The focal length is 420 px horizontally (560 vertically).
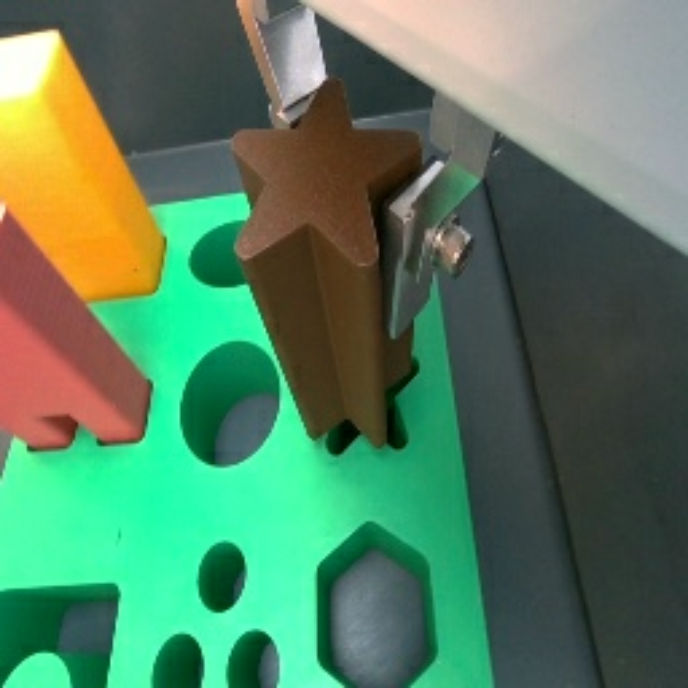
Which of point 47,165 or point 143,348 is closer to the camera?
point 47,165

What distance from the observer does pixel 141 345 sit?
233 mm

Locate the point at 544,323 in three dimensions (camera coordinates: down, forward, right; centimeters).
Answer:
(-0.9, 24.8, 12.4)

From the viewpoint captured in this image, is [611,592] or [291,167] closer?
[291,167]

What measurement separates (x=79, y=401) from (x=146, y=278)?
0.074 m

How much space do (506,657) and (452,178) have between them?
0.181 m

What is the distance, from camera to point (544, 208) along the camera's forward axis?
0.264m

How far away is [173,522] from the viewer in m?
0.194

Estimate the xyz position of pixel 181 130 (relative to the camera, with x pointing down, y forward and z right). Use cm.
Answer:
(-13.8, 35.9, -13.3)

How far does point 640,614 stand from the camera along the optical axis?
0.597ft

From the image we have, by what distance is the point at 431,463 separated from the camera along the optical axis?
192 mm

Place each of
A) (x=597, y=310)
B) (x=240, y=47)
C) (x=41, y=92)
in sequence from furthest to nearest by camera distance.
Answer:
(x=240, y=47)
(x=597, y=310)
(x=41, y=92)

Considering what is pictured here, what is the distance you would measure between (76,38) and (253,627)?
1.134 ft

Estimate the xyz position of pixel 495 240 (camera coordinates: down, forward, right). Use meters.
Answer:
(-0.055, 0.297, 0.113)

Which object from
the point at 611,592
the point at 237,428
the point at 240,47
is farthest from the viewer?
the point at 240,47

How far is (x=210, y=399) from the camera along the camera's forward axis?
9.60 inches

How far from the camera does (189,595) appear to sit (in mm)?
181

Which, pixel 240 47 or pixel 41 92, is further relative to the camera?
pixel 240 47

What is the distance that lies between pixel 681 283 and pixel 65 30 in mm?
419

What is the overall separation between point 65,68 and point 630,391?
0.923ft

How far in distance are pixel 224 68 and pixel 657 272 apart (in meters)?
0.312

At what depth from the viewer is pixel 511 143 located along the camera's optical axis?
29.6cm

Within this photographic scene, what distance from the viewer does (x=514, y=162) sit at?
0.950ft
